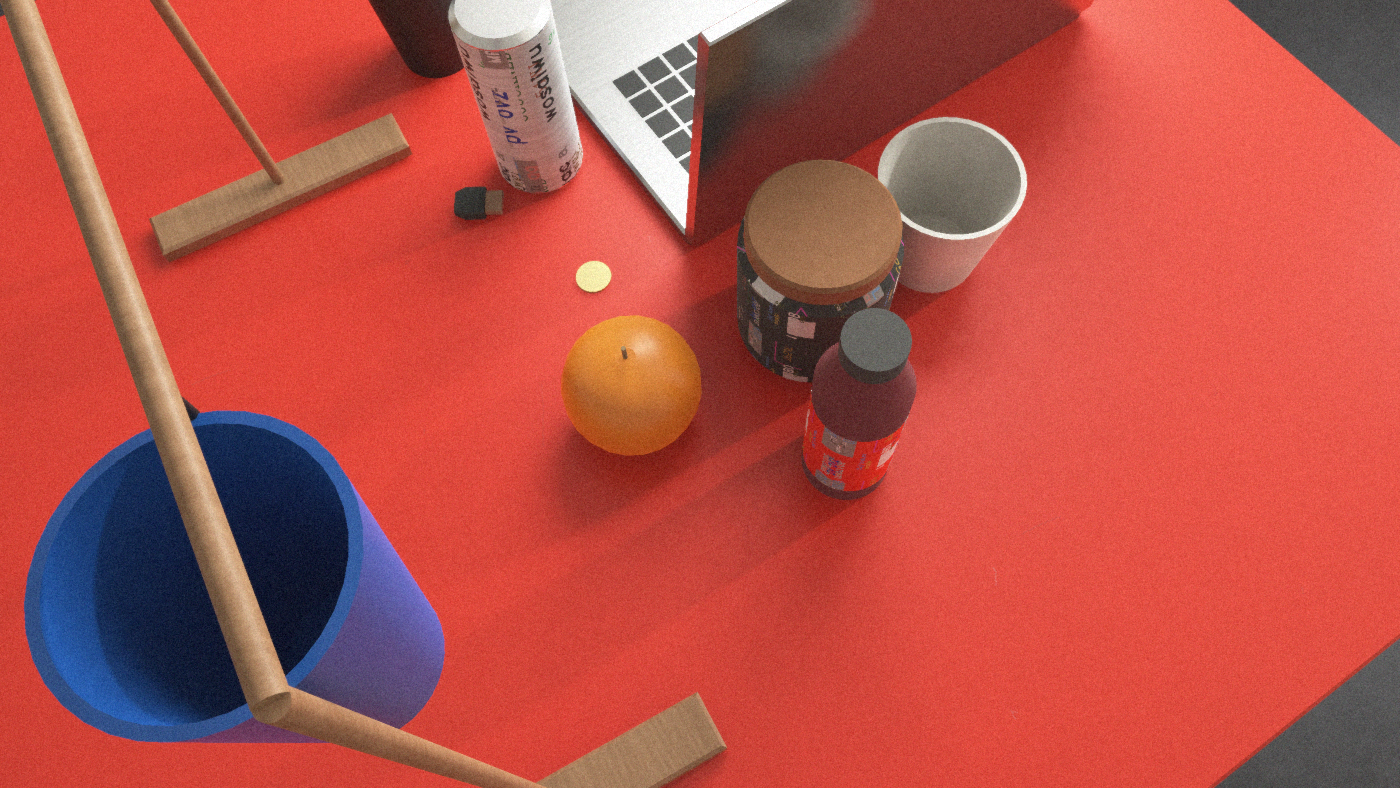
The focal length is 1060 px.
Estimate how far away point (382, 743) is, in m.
0.235
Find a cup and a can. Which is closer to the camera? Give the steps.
Cup: pixel (156, 614), depth: about 24.7 cm
Can: pixel (520, 89), depth: about 56.5 cm
Depths: 24.7 < 56.5
Closer: cup
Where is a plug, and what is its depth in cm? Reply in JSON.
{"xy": [478, 203], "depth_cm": 64.4}
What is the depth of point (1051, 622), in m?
0.540
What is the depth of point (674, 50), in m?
0.682
